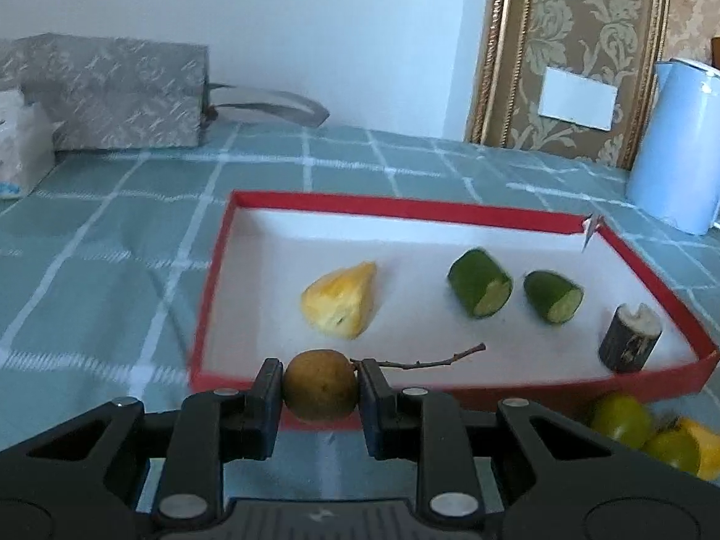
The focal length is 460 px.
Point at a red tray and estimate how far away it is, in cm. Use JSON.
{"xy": [454, 210], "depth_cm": 35.0}
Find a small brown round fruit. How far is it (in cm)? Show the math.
Pixel: (322, 384)
Opposite edges: (320, 350), (320, 421)
Size in the image = 421 - 350 = 71 px
True size ≈ 2.1 cm
Distance from the camera = focal length * true size / size in the image = 460 * 2.1 / 71 = 13.6 cm
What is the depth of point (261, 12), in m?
0.69
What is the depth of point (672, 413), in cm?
20.7
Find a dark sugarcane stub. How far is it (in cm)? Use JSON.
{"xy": [628, 338], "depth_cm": 22.5}
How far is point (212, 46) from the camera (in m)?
0.70
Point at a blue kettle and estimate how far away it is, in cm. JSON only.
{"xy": [695, 145], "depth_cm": 45.1}
